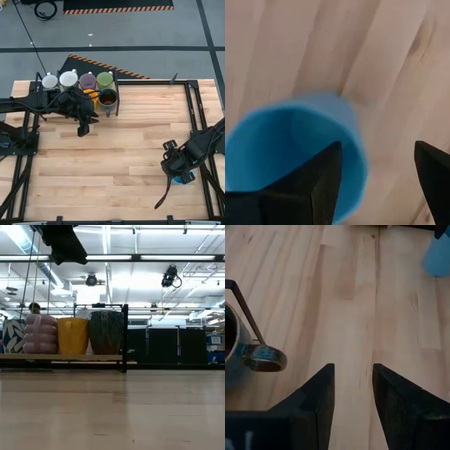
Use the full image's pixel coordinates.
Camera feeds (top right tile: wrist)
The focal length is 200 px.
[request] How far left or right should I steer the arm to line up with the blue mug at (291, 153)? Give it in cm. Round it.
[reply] 8 cm left
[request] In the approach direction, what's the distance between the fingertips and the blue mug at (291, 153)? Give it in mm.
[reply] About 78 mm
